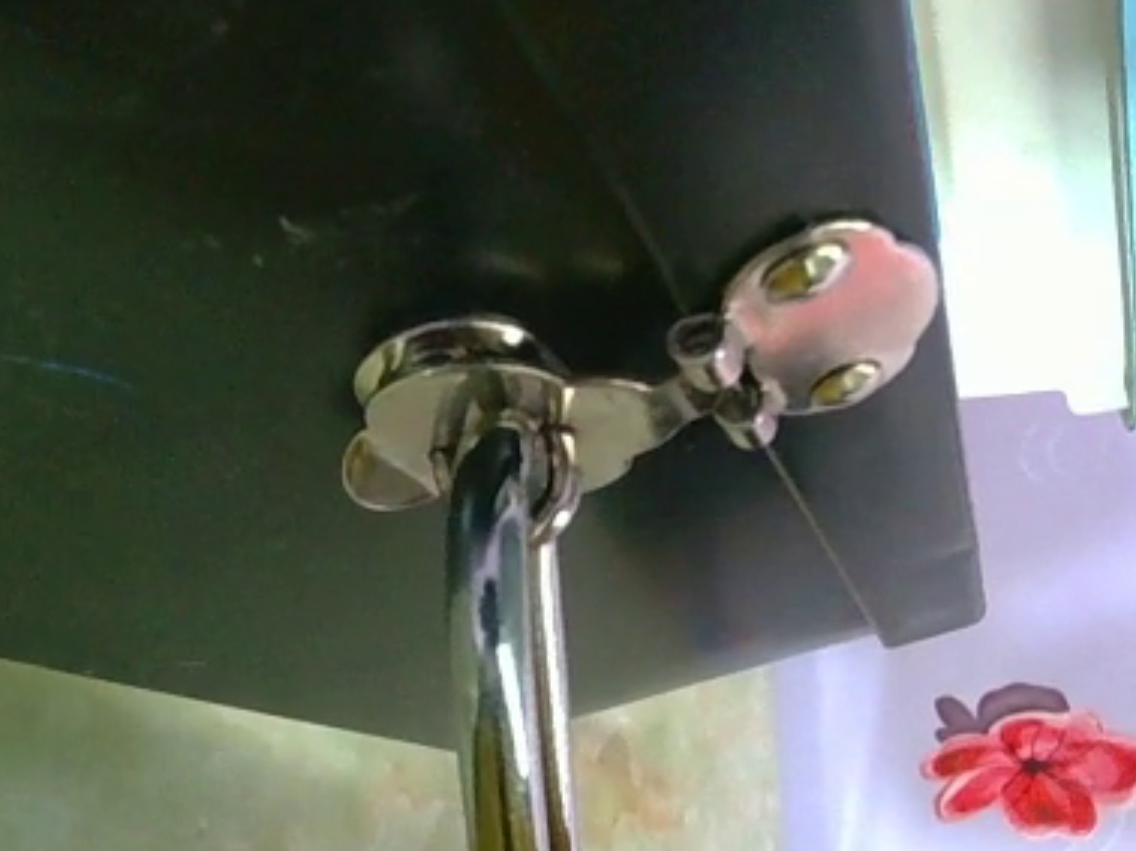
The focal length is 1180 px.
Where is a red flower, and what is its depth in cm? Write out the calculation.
Location: (1050, 768)
Endpoints: (1039, 714), (1039, 834)
Apparent size = 834 - 714 = 120 px
True size ≈ 6.7 cm
Depth = focal length · true size / apparent size = 1180 · 6.7 / 120 = 65.9 cm
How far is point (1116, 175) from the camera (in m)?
0.305
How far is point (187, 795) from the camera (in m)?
0.177
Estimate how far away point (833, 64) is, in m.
0.065
